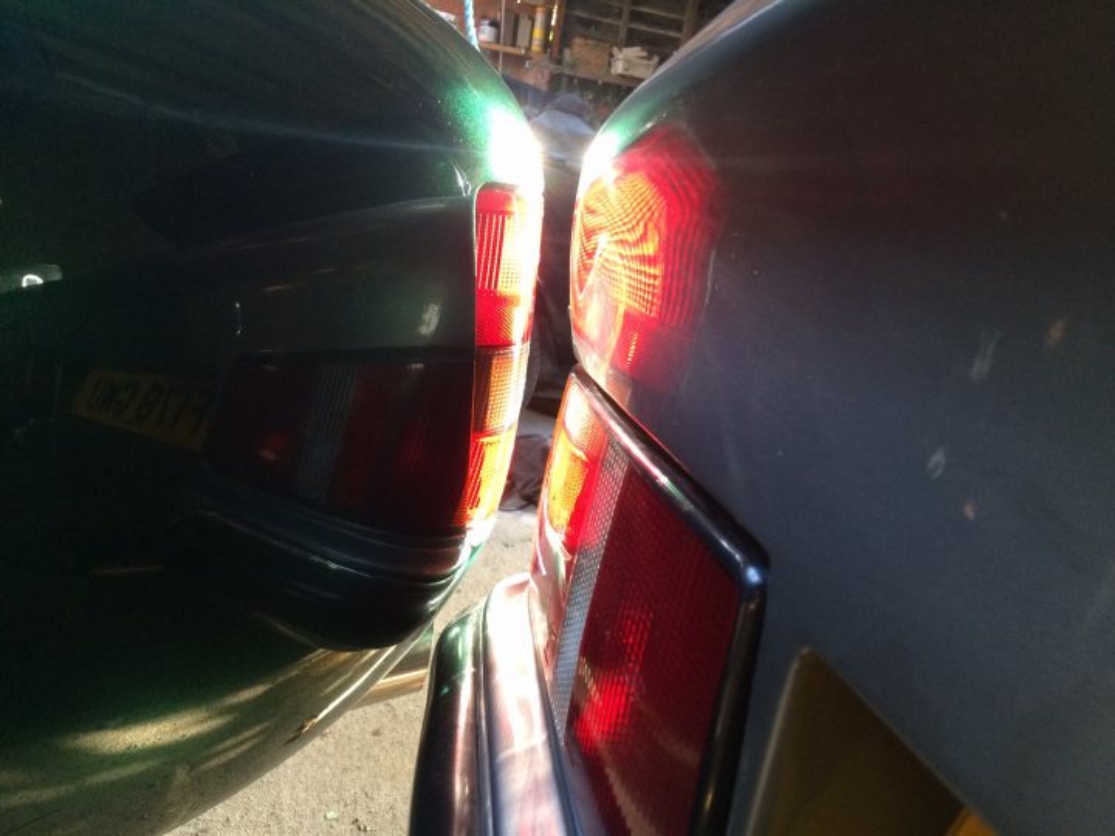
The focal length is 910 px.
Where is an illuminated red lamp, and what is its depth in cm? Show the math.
Location: (627, 626)
Edge pixels: (575, 378), (658, 830)
Apparent size = √((658 - 575)² + (830 - 378)²) = 460 px
Actual size ≈ 24.0 cm
Distance = focal length · actual size / apparent size = 910 · 24.0 / 460 = 47.5 cm
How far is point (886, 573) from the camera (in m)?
0.345
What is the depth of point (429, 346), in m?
0.556
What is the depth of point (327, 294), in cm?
51.6
